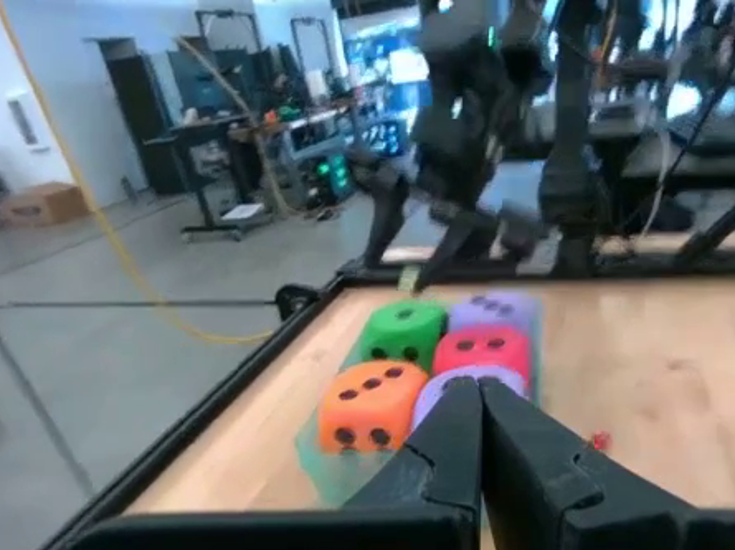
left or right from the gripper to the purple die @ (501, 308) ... right
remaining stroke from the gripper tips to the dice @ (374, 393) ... 10.8 inches
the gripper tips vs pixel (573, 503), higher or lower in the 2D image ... higher
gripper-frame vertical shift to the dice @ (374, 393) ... 6.1 inches down
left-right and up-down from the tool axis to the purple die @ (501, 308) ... 2.4 inches to the right / 5.2 inches down
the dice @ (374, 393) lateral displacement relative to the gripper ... 2.1 inches to the left
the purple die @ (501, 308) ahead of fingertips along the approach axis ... 15.9 inches
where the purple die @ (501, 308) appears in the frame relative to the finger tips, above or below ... above
